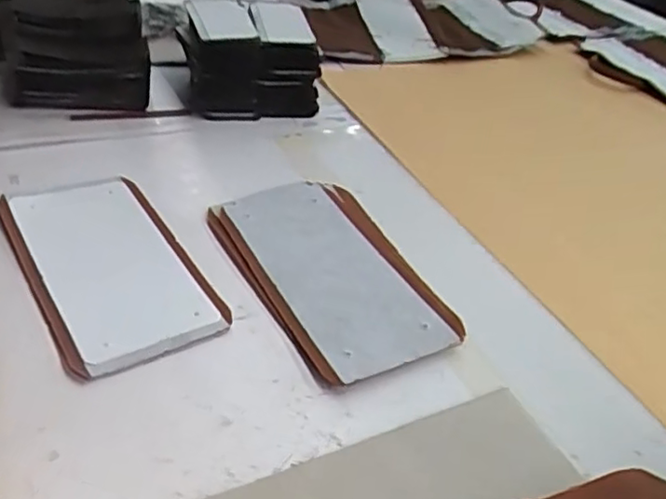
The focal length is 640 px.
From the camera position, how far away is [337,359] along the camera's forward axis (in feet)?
1.639

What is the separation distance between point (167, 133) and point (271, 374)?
14.91 inches

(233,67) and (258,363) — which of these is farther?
(233,67)

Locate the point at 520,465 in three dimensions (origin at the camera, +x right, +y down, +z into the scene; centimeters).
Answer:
(12.9, 14.9, 43.5)

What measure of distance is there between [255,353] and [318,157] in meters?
0.314

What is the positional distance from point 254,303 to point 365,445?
0.163 meters

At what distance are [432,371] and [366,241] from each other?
162mm

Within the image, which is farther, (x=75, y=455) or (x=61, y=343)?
(x=61, y=343)

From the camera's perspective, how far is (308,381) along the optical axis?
1.600ft

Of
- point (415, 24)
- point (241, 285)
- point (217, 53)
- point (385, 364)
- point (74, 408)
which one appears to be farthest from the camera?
point (415, 24)

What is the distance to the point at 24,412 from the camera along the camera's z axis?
0.442 metres

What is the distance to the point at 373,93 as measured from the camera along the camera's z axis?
1038 mm

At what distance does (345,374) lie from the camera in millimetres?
487

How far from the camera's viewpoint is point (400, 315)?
1.759 ft

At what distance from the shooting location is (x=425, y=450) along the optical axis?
442 mm

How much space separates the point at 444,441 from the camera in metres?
0.449

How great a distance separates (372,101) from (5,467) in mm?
799

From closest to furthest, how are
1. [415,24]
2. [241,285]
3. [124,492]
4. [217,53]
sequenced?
1. [124,492]
2. [241,285]
3. [217,53]
4. [415,24]

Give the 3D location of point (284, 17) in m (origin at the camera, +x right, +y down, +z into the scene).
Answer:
(-0.059, -0.286, 0.785)

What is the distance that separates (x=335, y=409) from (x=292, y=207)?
0.802ft

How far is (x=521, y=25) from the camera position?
110.3 centimetres

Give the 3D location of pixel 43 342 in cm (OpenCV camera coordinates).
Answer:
(-22.0, 7.0, 49.1)

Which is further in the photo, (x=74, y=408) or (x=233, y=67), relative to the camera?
(x=233, y=67)
